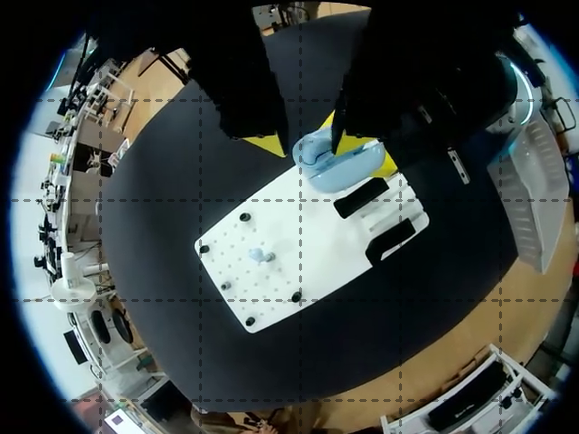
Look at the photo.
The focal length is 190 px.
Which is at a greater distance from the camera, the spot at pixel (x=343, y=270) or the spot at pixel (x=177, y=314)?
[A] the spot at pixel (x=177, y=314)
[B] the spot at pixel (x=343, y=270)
[A] the spot at pixel (x=177, y=314)
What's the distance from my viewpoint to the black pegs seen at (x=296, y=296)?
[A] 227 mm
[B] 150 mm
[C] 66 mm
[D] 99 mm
[A] 227 mm
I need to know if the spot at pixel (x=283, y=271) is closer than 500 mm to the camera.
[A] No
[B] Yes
[B] Yes
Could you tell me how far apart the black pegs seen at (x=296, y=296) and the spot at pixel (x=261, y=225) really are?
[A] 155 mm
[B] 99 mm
[B] 99 mm
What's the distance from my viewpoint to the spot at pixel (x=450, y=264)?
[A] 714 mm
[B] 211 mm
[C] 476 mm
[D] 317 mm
[B] 211 mm
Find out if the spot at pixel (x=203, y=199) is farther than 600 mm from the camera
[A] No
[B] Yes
[A] No
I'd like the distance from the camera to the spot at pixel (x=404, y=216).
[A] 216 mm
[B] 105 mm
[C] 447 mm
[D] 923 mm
[A] 216 mm
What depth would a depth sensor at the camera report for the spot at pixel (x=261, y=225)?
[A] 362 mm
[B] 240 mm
[B] 240 mm
